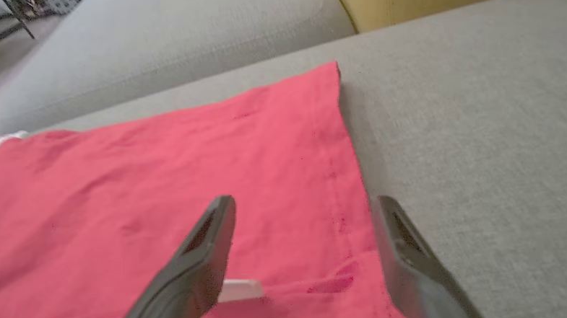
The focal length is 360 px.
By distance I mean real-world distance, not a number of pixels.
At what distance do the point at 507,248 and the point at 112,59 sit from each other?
20.84 inches

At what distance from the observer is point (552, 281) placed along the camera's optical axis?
4.76 inches

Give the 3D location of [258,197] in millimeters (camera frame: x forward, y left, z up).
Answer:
(179, 12, -19)

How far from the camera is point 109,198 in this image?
8.05 inches

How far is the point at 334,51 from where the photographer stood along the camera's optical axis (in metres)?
0.306

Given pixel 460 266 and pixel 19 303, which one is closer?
pixel 460 266

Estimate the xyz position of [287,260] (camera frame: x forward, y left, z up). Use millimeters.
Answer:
(148, -2, -43)

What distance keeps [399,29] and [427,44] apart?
50 mm

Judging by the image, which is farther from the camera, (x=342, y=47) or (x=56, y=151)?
(x=342, y=47)

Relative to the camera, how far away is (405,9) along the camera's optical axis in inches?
16.63

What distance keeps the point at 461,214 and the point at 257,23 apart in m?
0.411

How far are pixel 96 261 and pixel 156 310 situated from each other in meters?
0.120

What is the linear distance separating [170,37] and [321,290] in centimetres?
46.3

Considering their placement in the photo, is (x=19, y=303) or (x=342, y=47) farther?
(x=342, y=47)

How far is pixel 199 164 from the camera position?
21.4cm

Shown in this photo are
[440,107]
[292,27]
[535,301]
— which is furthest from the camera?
[292,27]

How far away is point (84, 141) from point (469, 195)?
0.258 m

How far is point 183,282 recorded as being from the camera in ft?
0.256

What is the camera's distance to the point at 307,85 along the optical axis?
0.758ft

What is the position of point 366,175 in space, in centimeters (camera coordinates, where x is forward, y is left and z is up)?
(17.9, -4.2, -0.8)

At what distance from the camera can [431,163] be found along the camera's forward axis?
0.174 m

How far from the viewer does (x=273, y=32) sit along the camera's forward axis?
478 millimetres

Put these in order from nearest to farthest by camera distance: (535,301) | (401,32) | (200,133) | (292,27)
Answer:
1. (535,301)
2. (200,133)
3. (401,32)
4. (292,27)
